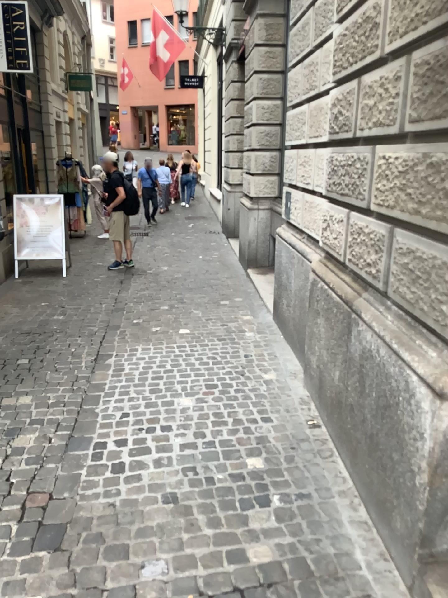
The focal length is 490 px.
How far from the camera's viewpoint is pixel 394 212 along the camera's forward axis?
1938mm

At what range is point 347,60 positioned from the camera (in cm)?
248

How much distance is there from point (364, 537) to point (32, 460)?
1665 millimetres

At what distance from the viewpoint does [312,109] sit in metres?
3.39

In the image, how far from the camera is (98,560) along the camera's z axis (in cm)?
190

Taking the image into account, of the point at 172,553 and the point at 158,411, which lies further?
the point at 158,411

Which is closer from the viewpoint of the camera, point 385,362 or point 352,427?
point 385,362

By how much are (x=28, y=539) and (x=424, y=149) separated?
7.00 ft

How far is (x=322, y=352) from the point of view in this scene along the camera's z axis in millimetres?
2979

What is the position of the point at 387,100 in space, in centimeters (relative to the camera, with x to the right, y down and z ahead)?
(66, -77, 196)

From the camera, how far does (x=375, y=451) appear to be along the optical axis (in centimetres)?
204

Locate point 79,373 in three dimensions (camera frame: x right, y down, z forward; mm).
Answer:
(-1061, 600, 3617)

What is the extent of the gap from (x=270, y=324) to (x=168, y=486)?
8.25 ft

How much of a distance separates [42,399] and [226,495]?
1.55 meters

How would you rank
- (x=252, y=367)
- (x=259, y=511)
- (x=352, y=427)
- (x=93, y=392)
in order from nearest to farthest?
(x=259, y=511), (x=352, y=427), (x=93, y=392), (x=252, y=367)

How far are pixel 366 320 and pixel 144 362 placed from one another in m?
2.09

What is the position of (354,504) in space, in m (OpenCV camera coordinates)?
(0.58, 0.94, 2.17)

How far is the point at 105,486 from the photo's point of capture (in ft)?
7.70

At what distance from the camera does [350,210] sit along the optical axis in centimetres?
251

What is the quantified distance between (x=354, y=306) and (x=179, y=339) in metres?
2.21

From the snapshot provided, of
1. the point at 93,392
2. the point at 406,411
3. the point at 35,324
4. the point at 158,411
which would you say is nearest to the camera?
the point at 406,411

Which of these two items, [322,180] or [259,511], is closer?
[259,511]

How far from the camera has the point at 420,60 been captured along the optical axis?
5.49 feet
